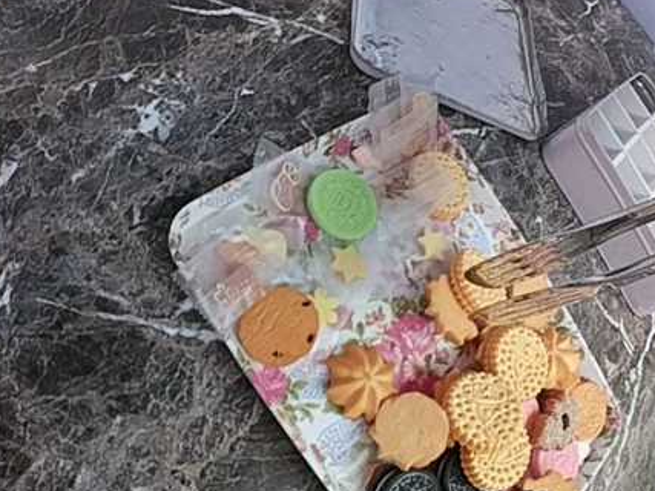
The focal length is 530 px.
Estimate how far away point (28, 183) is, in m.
0.260
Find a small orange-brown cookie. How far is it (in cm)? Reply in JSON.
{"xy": [410, 430], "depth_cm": 26.2}
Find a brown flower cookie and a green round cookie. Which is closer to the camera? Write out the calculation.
Brown flower cookie: at (279, 326), depth ≈ 27.0 cm
Green round cookie: at (341, 200), depth ≈ 30.7 cm
Comparison: 27.0 < 30.7
Answer: brown flower cookie
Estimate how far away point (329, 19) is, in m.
0.370
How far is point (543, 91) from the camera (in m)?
0.414
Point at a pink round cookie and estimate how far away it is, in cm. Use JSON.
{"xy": [563, 461], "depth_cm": 30.7}
